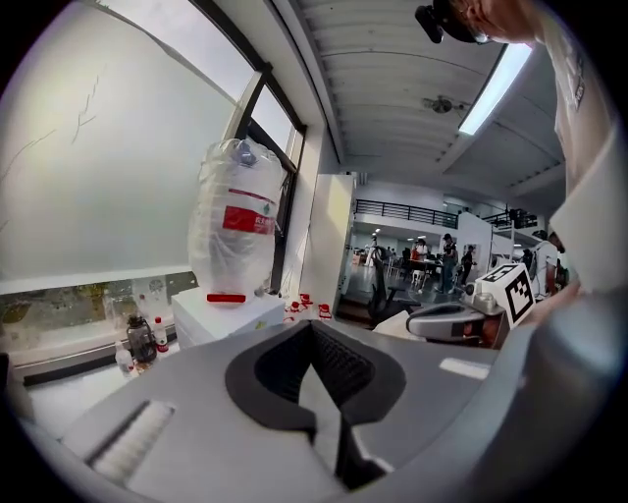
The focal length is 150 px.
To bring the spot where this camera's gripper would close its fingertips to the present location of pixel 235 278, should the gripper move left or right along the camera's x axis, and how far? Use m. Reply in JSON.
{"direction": "left", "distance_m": 0.211}

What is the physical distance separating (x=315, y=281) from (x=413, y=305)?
41.38 inches

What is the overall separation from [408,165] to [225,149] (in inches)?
128.80

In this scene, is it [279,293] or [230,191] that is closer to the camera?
[230,191]

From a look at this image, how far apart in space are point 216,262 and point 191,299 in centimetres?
18.4

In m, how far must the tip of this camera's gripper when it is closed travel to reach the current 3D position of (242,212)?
0.328

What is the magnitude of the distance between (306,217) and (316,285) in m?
0.749

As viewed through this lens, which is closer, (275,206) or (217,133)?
(275,206)

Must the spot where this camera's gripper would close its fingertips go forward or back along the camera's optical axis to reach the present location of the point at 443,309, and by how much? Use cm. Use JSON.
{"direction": "forward", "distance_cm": 6.2}

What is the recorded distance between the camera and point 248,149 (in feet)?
1.074

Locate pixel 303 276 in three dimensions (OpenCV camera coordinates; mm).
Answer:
(-98, 295, 1618)

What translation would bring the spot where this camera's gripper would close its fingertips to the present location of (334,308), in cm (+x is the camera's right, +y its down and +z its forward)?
(24.3, 63.7, 153.9)

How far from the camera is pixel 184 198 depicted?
666 millimetres

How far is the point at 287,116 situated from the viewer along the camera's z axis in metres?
1.409

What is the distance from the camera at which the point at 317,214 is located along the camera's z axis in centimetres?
157.9

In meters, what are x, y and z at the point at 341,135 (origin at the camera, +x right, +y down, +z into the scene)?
(0.475, -1.855, 2.018)

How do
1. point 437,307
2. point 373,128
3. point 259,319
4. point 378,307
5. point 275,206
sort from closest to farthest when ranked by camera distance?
point 437,307 < point 259,319 < point 275,206 < point 378,307 < point 373,128

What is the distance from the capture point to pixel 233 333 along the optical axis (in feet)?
0.980

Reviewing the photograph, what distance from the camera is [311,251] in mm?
1594

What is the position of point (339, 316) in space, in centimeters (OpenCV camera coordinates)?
(40.5, 102.5, 213.3)

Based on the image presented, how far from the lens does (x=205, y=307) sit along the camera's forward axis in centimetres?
35.4

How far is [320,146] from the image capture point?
1.576 meters

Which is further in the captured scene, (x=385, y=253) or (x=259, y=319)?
(x=385, y=253)

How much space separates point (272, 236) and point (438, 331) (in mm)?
446

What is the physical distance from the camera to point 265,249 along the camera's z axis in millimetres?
421

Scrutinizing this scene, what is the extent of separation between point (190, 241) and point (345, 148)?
2992mm

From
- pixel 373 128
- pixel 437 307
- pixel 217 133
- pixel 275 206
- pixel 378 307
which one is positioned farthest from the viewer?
pixel 373 128
